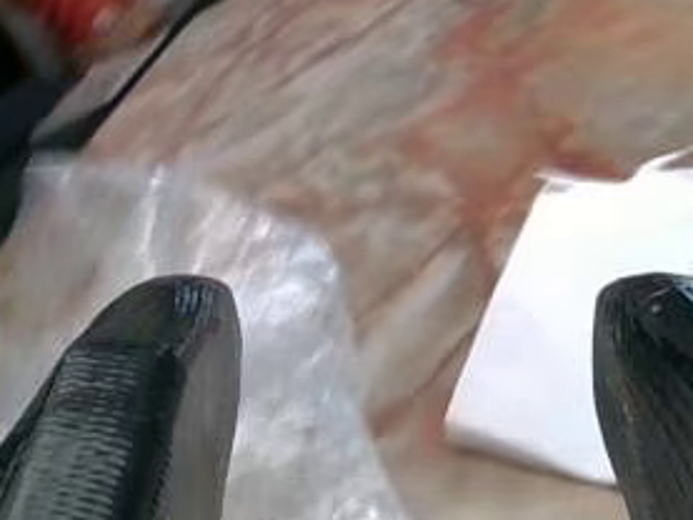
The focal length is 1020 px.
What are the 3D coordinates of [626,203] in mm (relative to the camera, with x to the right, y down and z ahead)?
(79, -16, 291)

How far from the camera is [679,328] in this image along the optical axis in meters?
0.083

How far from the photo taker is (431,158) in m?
0.443

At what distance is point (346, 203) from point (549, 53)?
0.115 metres

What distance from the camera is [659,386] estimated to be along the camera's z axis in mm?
84

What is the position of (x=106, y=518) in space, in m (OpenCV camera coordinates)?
(-0.014, 0.016, 0.062)

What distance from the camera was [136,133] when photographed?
768mm

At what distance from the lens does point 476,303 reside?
335 millimetres

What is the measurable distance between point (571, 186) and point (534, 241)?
0.074 ft

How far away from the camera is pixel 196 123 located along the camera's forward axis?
69.5 centimetres

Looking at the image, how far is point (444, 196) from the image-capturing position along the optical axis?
0.409 m

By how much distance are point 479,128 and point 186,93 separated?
0.390 metres

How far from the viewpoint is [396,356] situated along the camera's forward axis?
334 millimetres

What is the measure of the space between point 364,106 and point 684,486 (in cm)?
47.2

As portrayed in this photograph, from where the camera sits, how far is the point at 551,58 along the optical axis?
1.508 ft

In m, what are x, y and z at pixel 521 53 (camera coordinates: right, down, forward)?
(0.082, -0.097, 0.481)
